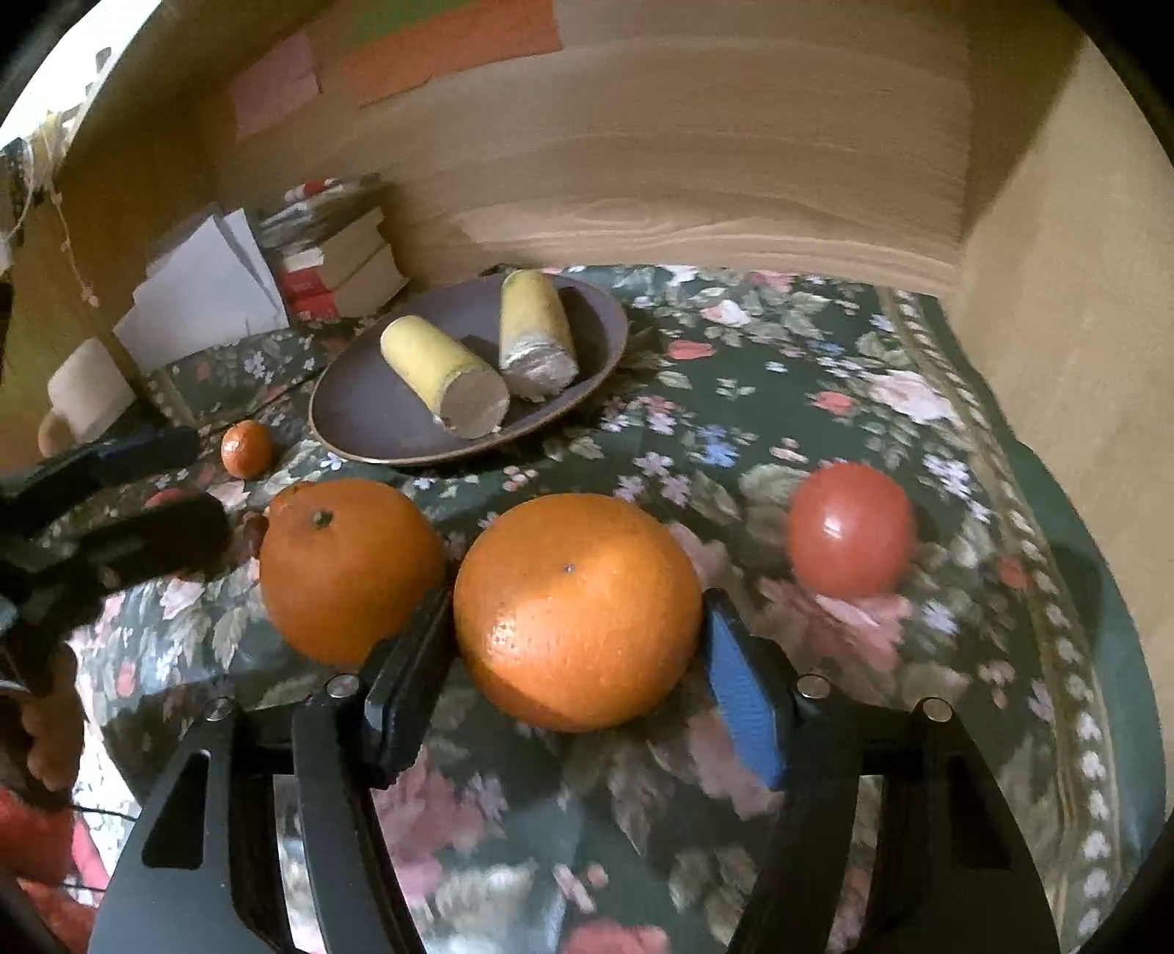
**Question:** Would nudging the large orange @ 577,604 rightward in the camera's view give it more room from the red fruit @ 850,528?
**Answer:** No.

**Question:** If the photo were mistakenly rotated 180 degrees and then flipped left-to-right, which side of centre would the red fruit @ 850,528 be on, right or left?
**Answer:** Right.

